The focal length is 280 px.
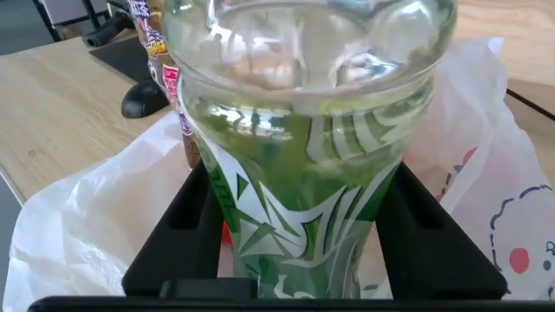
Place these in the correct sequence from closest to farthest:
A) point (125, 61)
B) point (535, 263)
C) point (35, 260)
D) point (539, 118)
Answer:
point (535, 263)
point (35, 260)
point (539, 118)
point (125, 61)

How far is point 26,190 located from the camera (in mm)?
266

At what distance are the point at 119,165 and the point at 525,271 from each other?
0.759 feet

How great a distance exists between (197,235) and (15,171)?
1.051 ft

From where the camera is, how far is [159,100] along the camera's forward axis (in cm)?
35.8

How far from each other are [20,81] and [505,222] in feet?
2.07

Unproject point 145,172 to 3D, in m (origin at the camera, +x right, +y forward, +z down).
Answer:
(-0.091, 0.200, 0.010)

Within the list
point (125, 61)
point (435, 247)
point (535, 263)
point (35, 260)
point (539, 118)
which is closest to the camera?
point (435, 247)

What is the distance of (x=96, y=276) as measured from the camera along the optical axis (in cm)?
15.3

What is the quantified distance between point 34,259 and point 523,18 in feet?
1.68

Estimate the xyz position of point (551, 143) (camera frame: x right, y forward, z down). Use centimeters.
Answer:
(25.4, 26.0, -1.4)

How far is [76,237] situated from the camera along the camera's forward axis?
169 millimetres

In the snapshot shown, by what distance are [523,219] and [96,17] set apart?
1.14 meters

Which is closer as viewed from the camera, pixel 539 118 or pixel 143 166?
pixel 143 166

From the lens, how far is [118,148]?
304 mm

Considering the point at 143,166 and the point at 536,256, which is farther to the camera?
the point at 143,166

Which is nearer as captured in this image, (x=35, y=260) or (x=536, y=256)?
(x=536, y=256)

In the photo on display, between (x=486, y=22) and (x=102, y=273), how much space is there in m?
0.48

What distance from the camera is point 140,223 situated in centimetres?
19.1

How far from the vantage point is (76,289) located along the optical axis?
0.15 m

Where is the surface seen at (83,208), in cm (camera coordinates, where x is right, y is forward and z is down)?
(-12.2, 18.1, 3.2)

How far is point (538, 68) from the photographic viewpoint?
1.142ft

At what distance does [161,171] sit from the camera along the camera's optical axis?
0.20 metres
